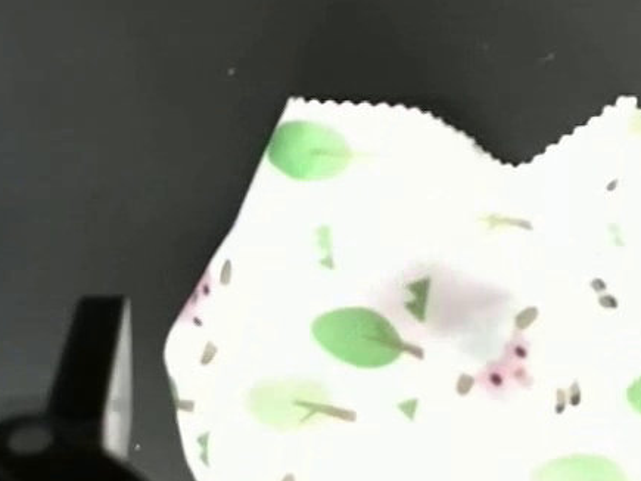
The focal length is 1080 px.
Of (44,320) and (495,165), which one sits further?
(44,320)

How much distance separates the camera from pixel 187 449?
0.243 m

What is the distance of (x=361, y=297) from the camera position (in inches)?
9.09

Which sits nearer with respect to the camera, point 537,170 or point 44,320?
point 537,170

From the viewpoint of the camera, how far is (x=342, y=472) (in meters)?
0.232

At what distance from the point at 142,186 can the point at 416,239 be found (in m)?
0.060

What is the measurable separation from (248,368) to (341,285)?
0.027 m

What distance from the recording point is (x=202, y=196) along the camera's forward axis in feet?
0.764

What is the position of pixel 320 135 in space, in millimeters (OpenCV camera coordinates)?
(0, -22, 223)

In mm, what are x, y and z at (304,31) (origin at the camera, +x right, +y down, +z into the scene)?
(-3, -41, 212)

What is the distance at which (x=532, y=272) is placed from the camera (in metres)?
0.229

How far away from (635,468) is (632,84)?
0.253 ft

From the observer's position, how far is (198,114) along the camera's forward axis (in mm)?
222

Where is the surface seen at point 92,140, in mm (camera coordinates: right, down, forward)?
(-48, -21, 225)

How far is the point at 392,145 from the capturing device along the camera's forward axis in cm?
22.4

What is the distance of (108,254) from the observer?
0.241 m

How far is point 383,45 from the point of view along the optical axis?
21.4 cm

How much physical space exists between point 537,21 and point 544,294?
0.183ft

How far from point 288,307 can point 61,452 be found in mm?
123

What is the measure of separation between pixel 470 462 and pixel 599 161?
0.221ft
